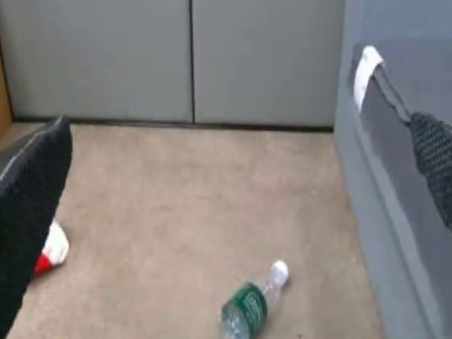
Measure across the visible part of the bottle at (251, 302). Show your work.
True span ≈ 6.0 cm
Edge pixels: (237, 291), (267, 315)
Span in the image = √((267 − 237)² + (315 − 291)²) = 38 px
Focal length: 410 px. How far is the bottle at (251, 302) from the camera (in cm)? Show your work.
Distance = focal length × true span ÷ span in the image = 410 × 6.0 ÷ 38 = 64.7 cm
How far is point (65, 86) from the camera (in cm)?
116.5
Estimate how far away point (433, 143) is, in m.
0.106
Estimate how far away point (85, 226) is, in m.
0.887
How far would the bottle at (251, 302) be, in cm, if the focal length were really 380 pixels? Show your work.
Distance = focal length × true span ÷ span in the image = 380 × 6.0 ÷ 38 = 60.0 cm
